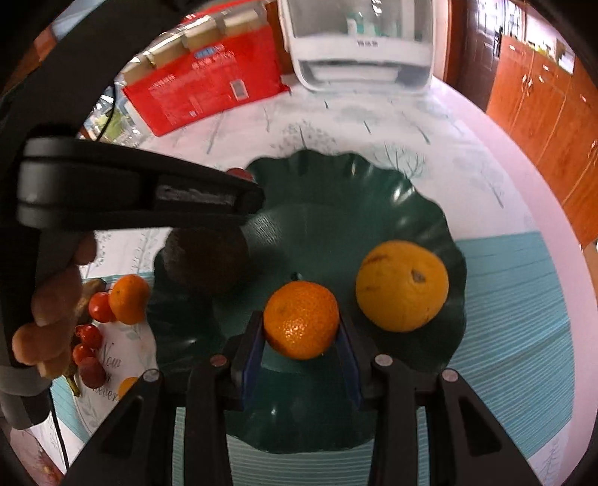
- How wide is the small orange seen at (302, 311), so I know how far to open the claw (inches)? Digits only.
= 1.4
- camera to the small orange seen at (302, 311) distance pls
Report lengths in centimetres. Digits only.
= 9.7
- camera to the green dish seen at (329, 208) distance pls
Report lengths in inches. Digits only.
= 7.4
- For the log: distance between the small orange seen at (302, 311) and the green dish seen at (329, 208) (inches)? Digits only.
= 4.5
